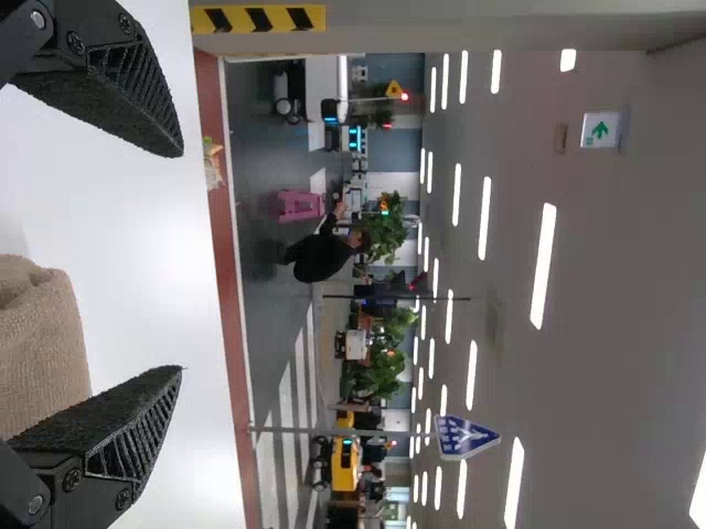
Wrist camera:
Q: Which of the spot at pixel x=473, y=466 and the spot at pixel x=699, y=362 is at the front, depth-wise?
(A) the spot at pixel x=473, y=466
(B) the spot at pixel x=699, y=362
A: B
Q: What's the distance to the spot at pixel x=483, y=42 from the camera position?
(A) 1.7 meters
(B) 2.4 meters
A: B
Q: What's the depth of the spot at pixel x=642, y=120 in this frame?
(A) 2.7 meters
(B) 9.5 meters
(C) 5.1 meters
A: A
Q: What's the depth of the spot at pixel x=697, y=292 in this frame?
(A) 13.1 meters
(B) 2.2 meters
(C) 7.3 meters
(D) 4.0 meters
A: B
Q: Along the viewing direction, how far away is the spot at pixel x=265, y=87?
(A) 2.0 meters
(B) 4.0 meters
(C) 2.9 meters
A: B
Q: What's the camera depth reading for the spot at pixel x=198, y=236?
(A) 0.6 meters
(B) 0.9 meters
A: A
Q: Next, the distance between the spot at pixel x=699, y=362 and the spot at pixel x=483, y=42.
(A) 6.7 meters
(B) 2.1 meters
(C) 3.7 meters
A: B
